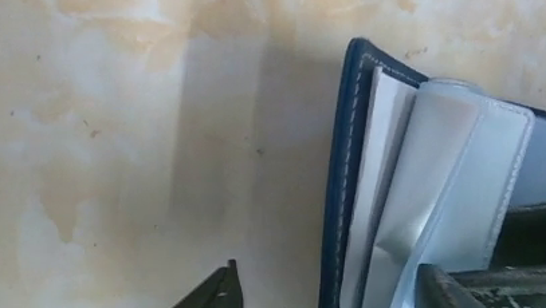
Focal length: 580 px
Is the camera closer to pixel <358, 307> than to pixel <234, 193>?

Yes

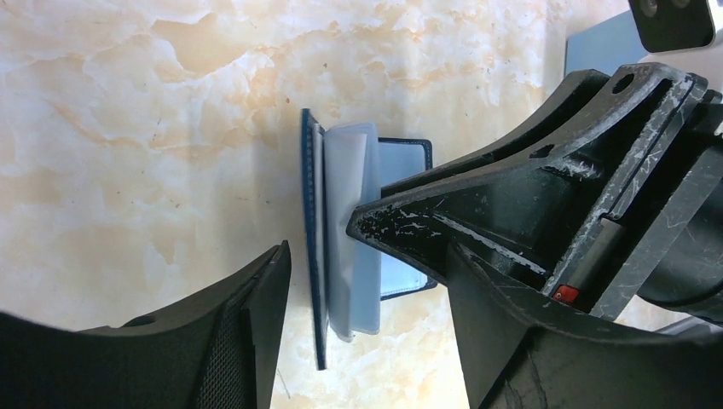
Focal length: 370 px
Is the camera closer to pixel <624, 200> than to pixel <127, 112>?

Yes

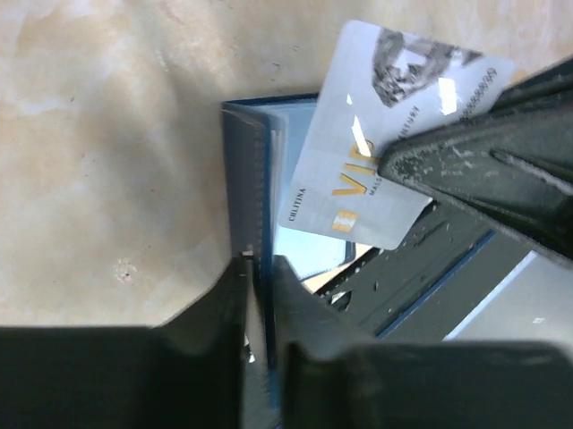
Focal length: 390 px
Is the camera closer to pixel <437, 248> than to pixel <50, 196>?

No

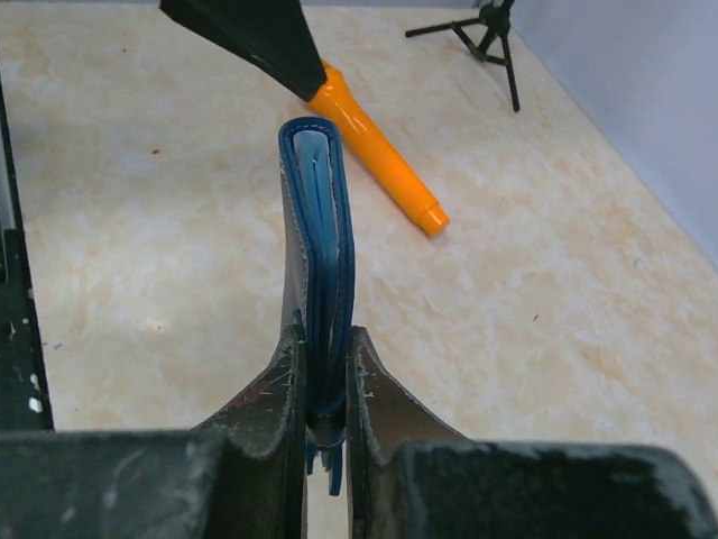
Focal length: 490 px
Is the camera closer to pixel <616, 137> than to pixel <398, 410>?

No

